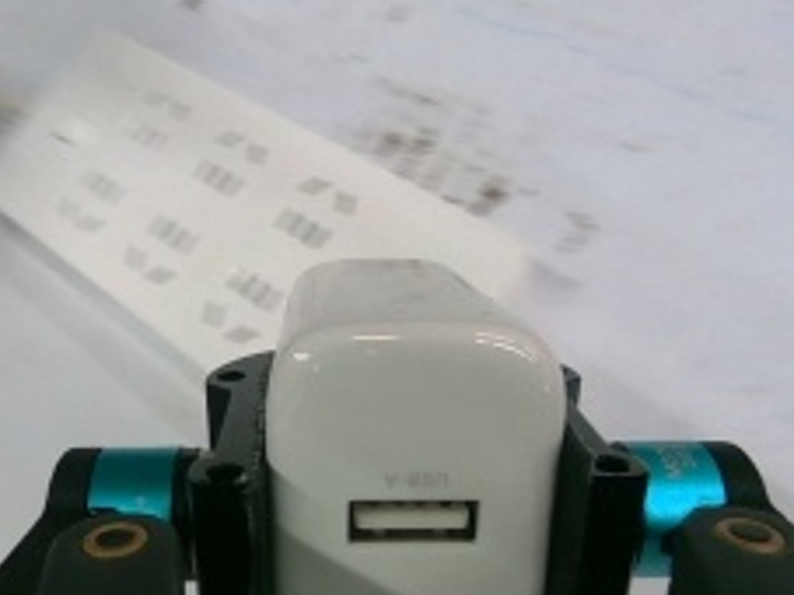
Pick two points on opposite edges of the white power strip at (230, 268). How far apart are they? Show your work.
Physical size ≈ 8.7 cm
Opposite edges: (187, 354), (301, 129)
Apparent size = √((301 − 187)² + (354 − 129)²) = 252 px
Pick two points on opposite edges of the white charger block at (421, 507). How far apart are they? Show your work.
Physical size ≈ 3.0 cm
Opposite edges: (278, 507), (547, 507)
Apparent size = 547 − 278 = 269 px
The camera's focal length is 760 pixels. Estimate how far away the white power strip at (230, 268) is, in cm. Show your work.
Depth = focal length × physical size ÷ apparent size = 760 × 8.7 ÷ 252 = 26.2 cm
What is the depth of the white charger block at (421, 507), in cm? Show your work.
Depth = focal length × physical size ÷ apparent size = 760 × 3.0 ÷ 269 = 8.5 cm
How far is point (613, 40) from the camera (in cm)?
26.2
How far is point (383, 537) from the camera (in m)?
0.086
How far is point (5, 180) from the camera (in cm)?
30.0
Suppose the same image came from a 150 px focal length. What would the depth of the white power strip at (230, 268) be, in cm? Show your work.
Depth = focal length × physical size ÷ apparent size = 150 × 8.7 ÷ 252 = 5.2 cm
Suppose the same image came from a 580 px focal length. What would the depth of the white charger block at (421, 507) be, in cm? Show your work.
Depth = focal length × physical size ÷ apparent size = 580 × 3.0 ÷ 269 = 6.5 cm
